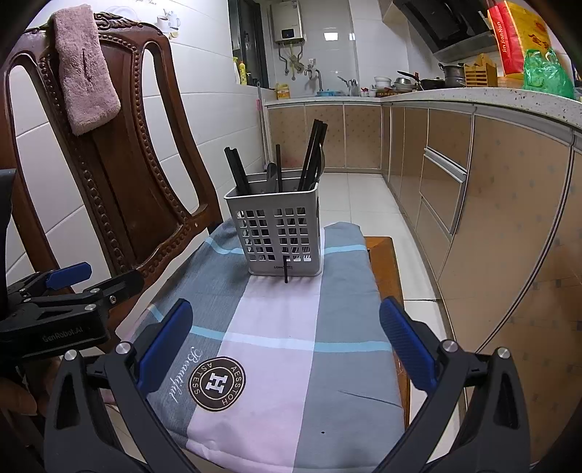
Question: How far away from the viewer does the spot at <370, 96> sit?
Answer: 179.4 centimeters

Question: How far does the camera sit from the spot at <314, 138>?
Answer: 32.9 centimeters

Question: Can you tell if the spot at <198, 194> is closer to the camera than the spot at <305, 146>? Yes or no?
Answer: yes

Question: Give the depth of the spot at <425, 197> relative to the camera.
Answer: 93.2 centimeters

Question: I need to know if the spot at <303, 184> is closer than 14 centimeters to the camera. Yes or no?
Answer: no

